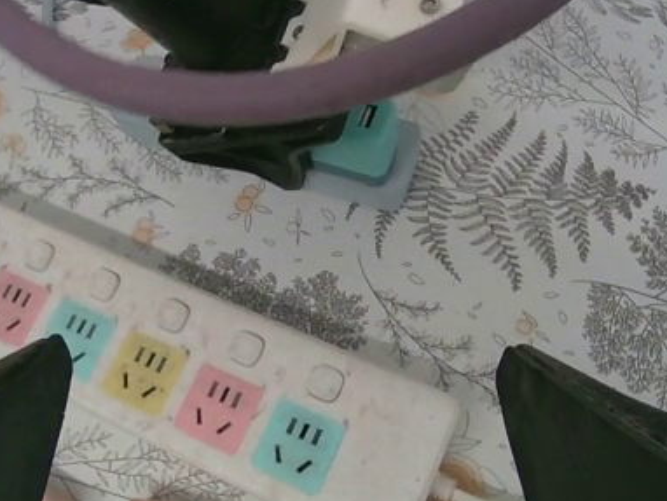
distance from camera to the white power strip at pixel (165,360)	33 cm
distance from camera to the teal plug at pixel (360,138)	34 cm
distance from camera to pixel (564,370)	12 cm
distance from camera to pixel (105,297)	34 cm
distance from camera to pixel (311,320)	36 cm
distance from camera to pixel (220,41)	26 cm
